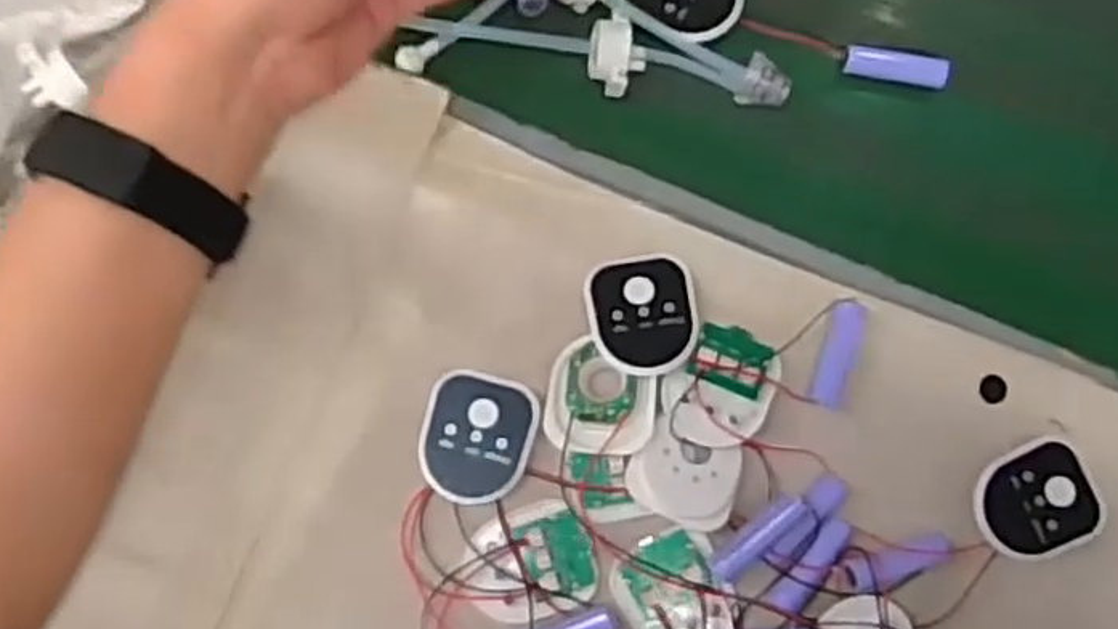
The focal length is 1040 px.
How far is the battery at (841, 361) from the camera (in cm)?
47.7
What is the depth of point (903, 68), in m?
0.508
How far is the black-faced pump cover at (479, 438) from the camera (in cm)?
47.4
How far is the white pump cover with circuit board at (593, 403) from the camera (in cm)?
47.1
